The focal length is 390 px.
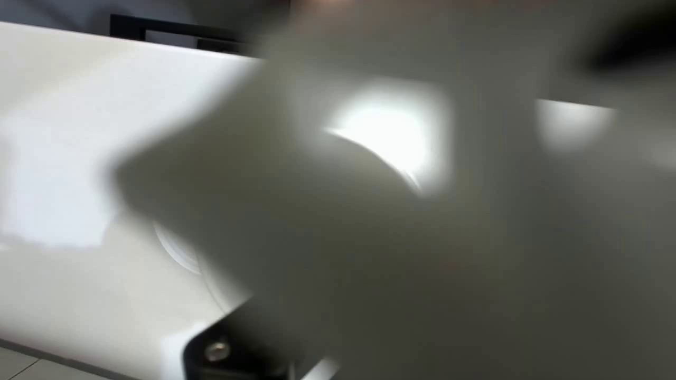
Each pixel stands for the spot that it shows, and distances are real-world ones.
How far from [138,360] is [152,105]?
0.703ft

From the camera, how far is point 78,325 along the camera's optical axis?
0.336 m

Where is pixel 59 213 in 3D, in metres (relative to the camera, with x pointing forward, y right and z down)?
(0.317, -0.230, 0.018)

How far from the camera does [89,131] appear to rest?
0.297 m

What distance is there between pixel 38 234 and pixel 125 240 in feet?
0.275

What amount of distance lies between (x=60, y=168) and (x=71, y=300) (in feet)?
0.375

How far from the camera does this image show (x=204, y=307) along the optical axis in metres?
0.304

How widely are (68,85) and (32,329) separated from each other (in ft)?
0.725

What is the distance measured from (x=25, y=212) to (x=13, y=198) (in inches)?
0.57

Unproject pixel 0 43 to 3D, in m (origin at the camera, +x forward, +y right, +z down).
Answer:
(0.295, -0.259, -0.113)

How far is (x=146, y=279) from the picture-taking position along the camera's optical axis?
12.31 inches

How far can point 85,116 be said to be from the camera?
0.295 m

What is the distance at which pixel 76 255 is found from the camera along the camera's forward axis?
0.323 metres

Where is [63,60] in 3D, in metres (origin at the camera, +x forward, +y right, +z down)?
(0.290, -0.207, -0.098)

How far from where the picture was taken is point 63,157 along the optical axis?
1.003 feet

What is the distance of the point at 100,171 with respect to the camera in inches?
11.85

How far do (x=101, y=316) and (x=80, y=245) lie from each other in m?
0.064

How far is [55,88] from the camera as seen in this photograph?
11.64 inches
